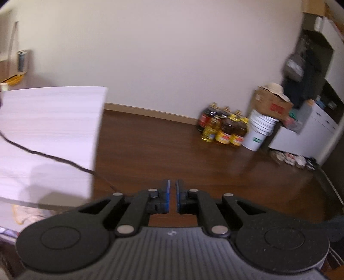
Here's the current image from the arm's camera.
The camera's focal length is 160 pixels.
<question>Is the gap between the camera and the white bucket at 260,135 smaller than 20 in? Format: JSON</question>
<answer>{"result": false}</answer>
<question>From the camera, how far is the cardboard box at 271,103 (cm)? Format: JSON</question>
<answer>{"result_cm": 132.6}</answer>
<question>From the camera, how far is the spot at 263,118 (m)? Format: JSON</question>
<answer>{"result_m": 1.452}</answer>
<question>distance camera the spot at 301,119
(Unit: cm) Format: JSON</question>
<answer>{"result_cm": 141.6}</answer>
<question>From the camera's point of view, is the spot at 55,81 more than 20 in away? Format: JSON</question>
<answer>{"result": true}</answer>
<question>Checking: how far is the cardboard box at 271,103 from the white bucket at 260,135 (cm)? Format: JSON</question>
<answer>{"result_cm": 38.8}</answer>
